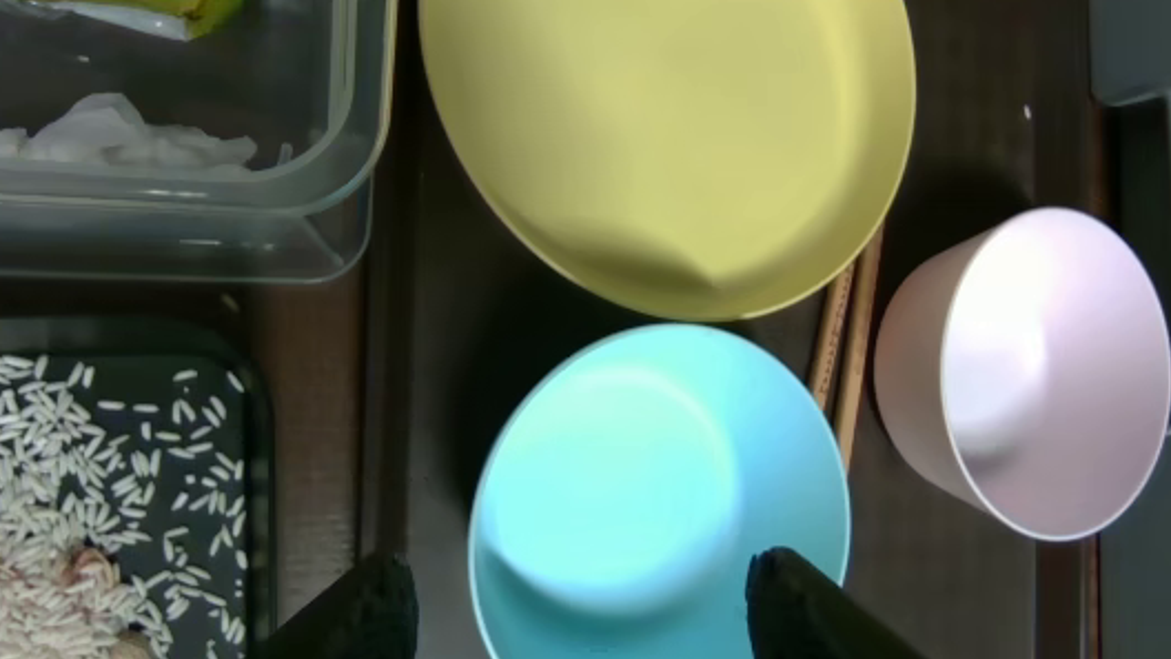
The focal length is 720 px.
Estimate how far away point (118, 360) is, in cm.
19.6
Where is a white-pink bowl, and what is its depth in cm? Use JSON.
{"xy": [1021, 342], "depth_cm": 30.4}
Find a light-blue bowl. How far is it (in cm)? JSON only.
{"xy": [666, 473], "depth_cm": 25.0}
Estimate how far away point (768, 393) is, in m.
0.225
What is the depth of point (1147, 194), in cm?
31.8
